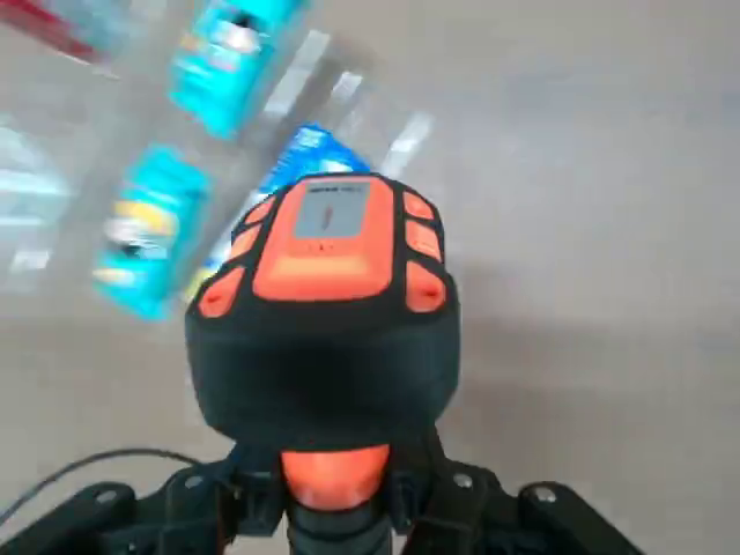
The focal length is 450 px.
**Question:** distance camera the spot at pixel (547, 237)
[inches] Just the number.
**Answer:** 15.0

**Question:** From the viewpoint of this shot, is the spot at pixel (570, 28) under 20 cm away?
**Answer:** no

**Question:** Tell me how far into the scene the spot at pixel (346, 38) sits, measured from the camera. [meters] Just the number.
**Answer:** 0.404

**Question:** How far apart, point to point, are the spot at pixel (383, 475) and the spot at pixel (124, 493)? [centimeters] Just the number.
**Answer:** 5.9

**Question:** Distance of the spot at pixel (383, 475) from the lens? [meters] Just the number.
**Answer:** 0.113

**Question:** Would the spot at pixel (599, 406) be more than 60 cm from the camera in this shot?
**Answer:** no

